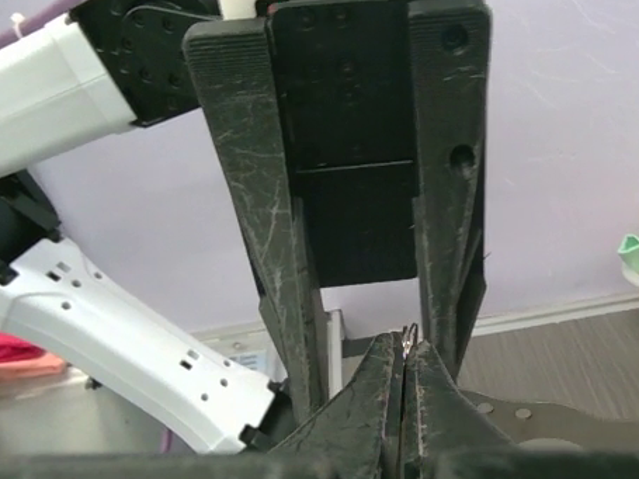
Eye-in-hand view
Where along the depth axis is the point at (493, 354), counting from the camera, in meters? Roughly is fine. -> The camera sees the point at (493, 354) at a depth of 0.66 m.
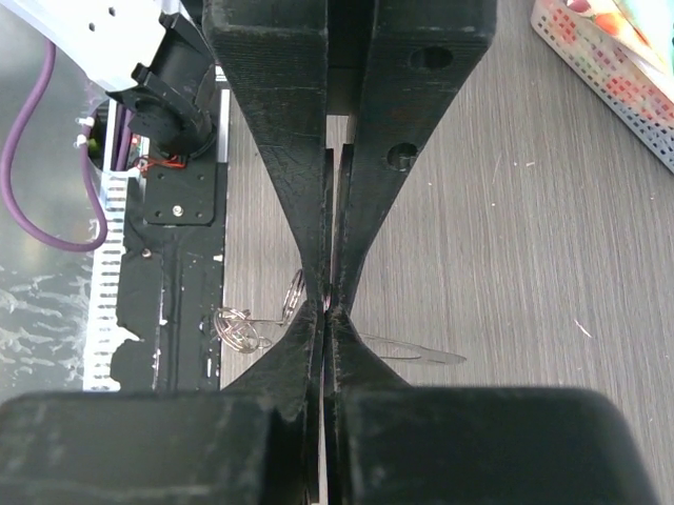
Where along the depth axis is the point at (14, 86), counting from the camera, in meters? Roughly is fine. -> The camera sees the point at (14, 86) at a depth of 0.48 m.
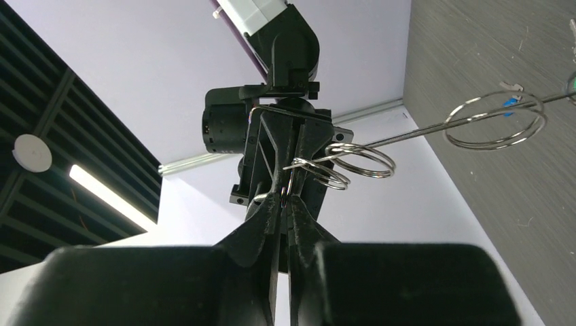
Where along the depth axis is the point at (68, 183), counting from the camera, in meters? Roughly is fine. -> The camera sees the point at (68, 183) at a depth of 2.30 m.
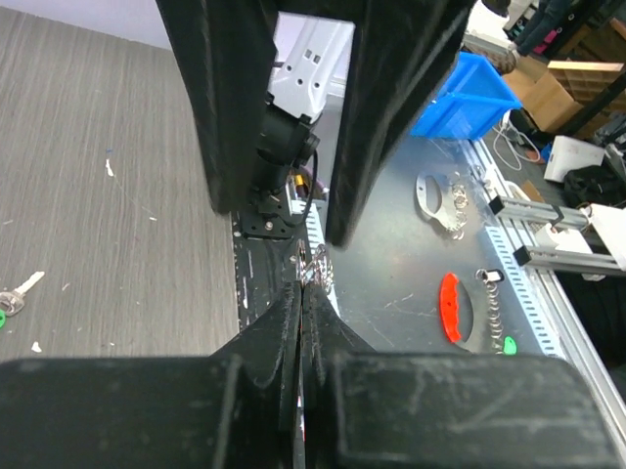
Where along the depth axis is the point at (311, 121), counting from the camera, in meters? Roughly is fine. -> The camera sees the point at (311, 121) at a depth of 0.48 m.
